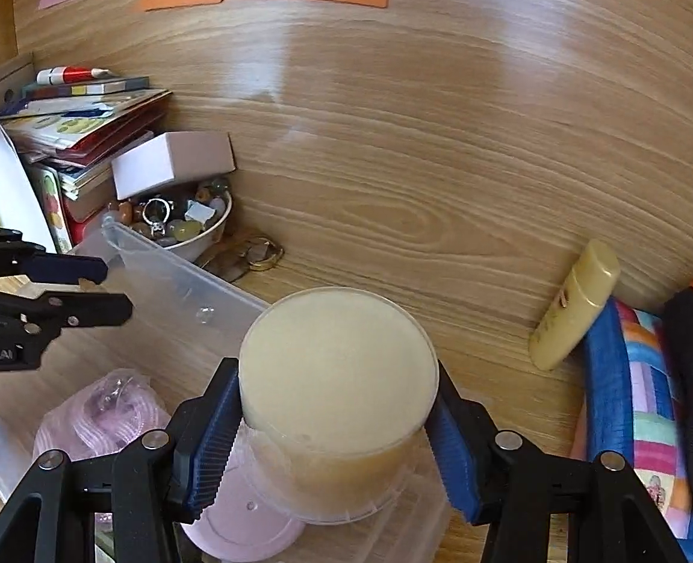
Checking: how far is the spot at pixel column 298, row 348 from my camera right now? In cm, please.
9.7 cm
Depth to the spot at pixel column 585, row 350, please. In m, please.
0.218 m
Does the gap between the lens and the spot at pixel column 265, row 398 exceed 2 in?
Yes
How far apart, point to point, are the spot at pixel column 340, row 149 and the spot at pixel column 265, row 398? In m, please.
0.208 m
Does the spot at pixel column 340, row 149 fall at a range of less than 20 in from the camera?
Yes
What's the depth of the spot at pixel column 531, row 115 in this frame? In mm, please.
195 mm
